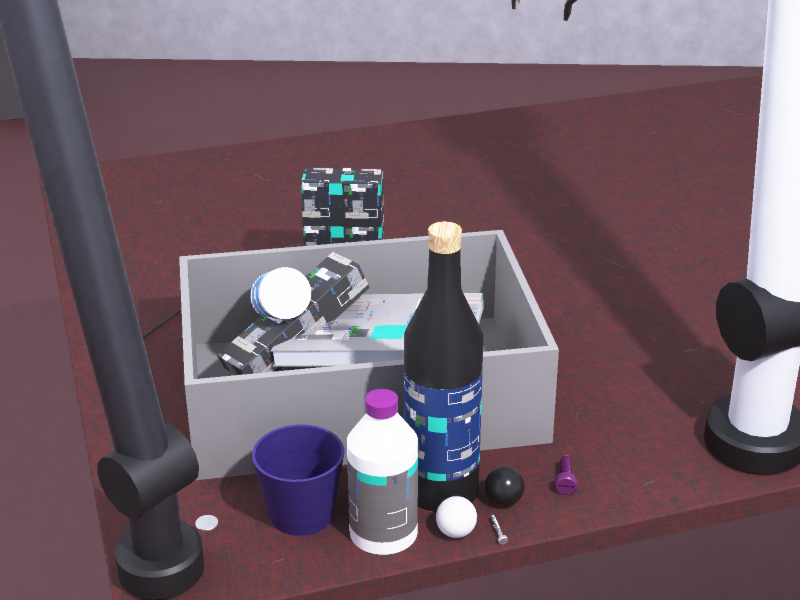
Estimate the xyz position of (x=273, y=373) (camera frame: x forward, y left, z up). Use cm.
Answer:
(134.7, 12.6, -7.3)

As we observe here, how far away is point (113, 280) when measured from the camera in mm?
1119

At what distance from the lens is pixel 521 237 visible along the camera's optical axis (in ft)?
6.008

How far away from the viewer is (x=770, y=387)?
136.1 centimetres

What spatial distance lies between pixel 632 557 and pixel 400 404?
128.9 centimetres

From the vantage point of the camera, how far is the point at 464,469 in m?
1.328

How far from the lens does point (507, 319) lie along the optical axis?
157.4cm

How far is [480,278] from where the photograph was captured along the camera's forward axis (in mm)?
1620

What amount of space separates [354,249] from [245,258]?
127mm

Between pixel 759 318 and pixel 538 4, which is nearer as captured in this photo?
pixel 759 318

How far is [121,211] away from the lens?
190.2cm

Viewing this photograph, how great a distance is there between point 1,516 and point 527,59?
265.8 cm

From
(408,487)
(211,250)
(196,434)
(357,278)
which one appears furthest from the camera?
(211,250)

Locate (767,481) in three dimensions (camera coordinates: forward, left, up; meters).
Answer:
(1.387, -0.378, -0.187)

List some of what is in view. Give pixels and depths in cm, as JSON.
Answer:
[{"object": "ball", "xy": [456, 517], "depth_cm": 129.2}, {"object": "bottle", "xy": [444, 377], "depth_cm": 126.3}]

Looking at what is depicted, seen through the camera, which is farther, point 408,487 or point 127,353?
point 408,487

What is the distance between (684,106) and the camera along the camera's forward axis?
7.234 feet

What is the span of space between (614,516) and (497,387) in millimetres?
176
